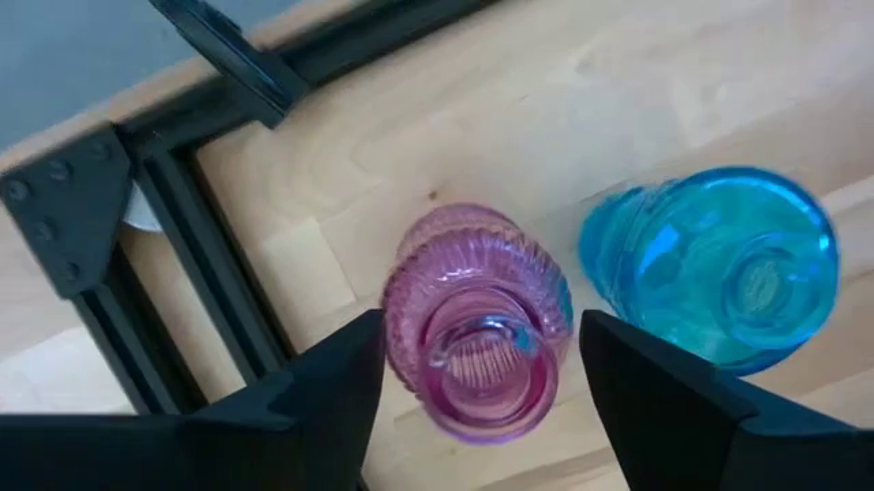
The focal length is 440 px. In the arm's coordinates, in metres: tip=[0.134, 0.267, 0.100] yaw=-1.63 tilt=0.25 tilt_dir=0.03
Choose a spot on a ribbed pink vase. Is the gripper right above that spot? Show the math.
Ribbed pink vase: pixel (474, 295)
Where the gripper would land: (481, 327)
Error right in the picture ≈ -0.001 m
Error up in the picture ≈ 0.007 m
Picture right, in the arm's axes = (cos(yaw), sin(yaw)) = (cos(-1.63), sin(-1.63)) = (-0.059, -0.998)
Picture up, in the arm's axes = (-sin(yaw), cos(yaw)) = (0.998, -0.059)
Move = error right × picture right + error up × picture up = -0.001 × (-0.059, -0.998) + 0.007 × (0.998, -0.059) = (0.007, 0.001) m
New position = tip + move = (0.134, 0.267) + (0.007, 0.001) = (0.141, 0.268) m
Length of the move = √(0.007² + 0.001²) = 0.007 m
Lined up (within 0.02 m)? 0.007 < 0.02, so yes
